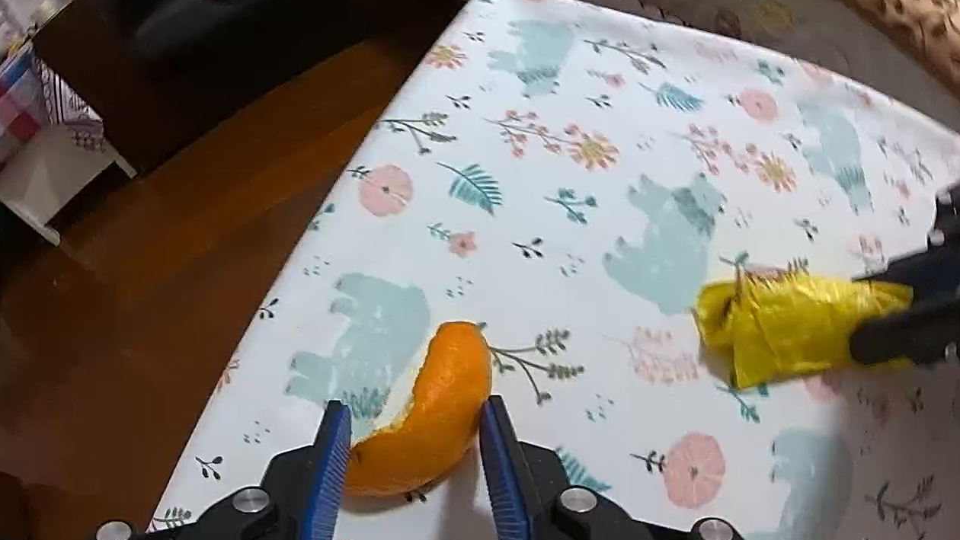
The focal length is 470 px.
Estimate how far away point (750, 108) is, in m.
0.157
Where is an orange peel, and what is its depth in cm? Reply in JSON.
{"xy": [424, 414], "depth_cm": 11.0}
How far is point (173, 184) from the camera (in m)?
1.075
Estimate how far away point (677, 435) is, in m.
0.113
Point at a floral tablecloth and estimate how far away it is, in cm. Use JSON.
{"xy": [642, 156], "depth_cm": 16.0}
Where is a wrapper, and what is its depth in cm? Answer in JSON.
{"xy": [787, 327], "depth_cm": 10.3}
